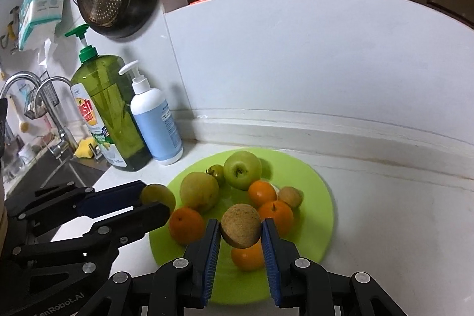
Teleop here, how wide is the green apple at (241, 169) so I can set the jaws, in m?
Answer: about 0.049 m
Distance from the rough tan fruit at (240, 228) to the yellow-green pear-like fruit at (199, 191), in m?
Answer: about 0.130 m
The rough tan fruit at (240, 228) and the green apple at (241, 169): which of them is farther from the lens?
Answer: the green apple
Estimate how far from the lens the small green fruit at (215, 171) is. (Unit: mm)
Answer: about 271 mm
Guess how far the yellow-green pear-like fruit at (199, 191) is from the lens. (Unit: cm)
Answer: about 23.1 cm
